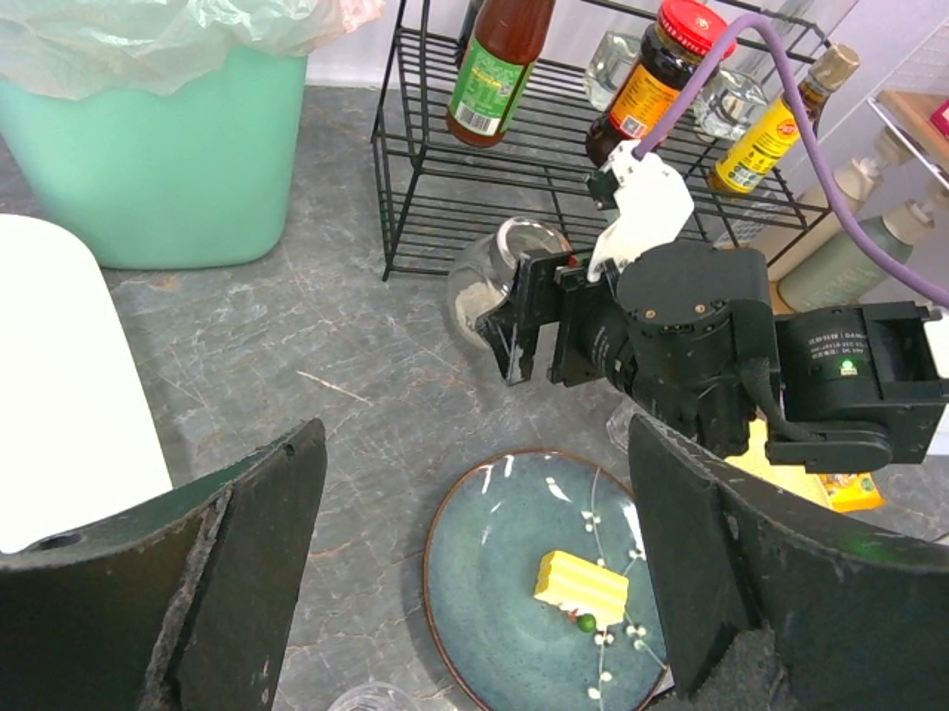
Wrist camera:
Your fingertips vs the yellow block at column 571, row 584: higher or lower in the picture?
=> higher
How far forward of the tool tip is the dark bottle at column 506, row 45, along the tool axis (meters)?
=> 0.354 m
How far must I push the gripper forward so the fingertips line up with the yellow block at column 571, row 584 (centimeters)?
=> 6.9 cm
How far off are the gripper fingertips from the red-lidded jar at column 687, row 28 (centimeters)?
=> 40.7 cm
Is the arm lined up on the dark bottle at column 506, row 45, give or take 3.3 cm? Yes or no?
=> no
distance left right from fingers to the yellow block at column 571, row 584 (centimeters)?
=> 6.9 cm right
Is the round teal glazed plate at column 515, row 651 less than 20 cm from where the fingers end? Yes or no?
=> no
